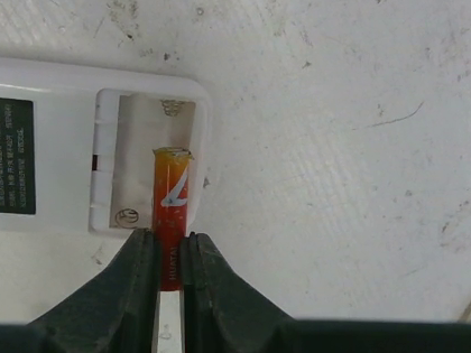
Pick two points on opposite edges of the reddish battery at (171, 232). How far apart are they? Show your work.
True size ≈ 4.2 cm
Edge pixels: (170, 290), (173, 148)
Apparent size = √((173 - 170)² + (290 - 148)²) = 142 px
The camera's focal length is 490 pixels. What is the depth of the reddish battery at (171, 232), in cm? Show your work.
Depth = focal length · true size / apparent size = 490 · 4.2 / 142 = 14.5 cm
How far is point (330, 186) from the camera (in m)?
0.17
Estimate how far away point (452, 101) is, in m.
0.16
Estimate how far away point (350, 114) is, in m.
0.16
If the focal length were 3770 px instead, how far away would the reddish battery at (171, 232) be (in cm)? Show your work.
Depth = focal length · true size / apparent size = 3770 · 4.2 / 142 = 111.5 cm
